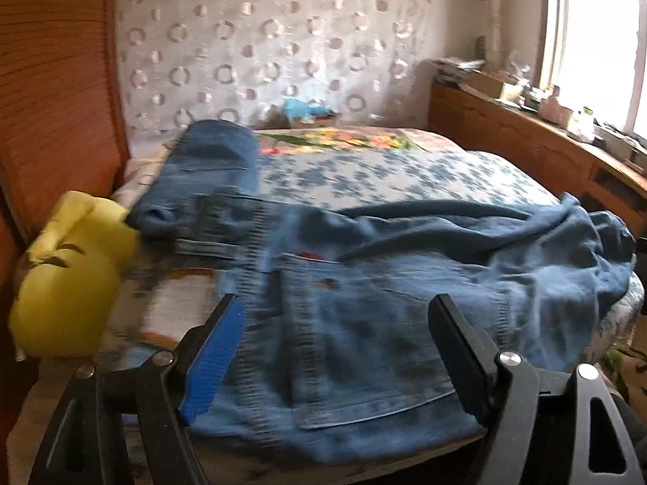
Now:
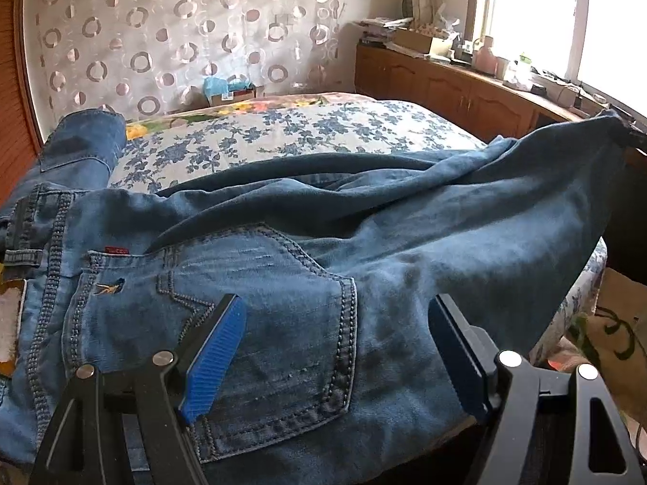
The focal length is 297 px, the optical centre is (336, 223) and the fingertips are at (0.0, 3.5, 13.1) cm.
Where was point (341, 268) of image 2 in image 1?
[487, 285]
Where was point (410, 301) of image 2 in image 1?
[532, 307]
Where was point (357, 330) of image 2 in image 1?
[508, 318]
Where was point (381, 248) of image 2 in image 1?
[503, 274]
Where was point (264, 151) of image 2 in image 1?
[396, 188]
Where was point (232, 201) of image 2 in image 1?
[412, 231]
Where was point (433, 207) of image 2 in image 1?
[532, 249]
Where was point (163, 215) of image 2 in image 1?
[353, 233]
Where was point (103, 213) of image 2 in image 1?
[299, 224]
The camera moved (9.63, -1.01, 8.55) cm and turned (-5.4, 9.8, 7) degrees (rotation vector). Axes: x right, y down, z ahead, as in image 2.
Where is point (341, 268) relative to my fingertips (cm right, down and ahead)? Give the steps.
Same point in image 1: (487, 285)
Lens distortion: too large to triangulate
Estimated depth ≈ 17.7 cm
Right of the camera = (x − centre x) × depth ÷ focal length = (341 − 336) × 17.7 ÷ 297 = 0.3 cm
Down from the camera = (y − centre y) × depth ÷ focal length = (268 − 223) × 17.7 ÷ 297 = 2.7 cm
Offset = (right, down, depth) − fingertips = (0.3, 2.7, 17.7) − (0.0, 3.5, 13.1) = (0.3, -0.8, 4.6) cm
Would the fingertips close on that exact spot? no
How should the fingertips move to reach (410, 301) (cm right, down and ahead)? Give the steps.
Same point in image 1: (532, 307)
Lens distortion: too large to triangulate
Estimated depth ≈ 14.8 cm
Right of the camera ≈ 3.9 cm
Down from the camera ≈ 4.1 cm
Offset = (right, down, depth) − fingertips = (3.9, 4.1, 14.8) − (0.0, 3.5, 13.1) = (3.9, 0.6, 1.7) cm
Would the fingertips close on that exact spot? maybe
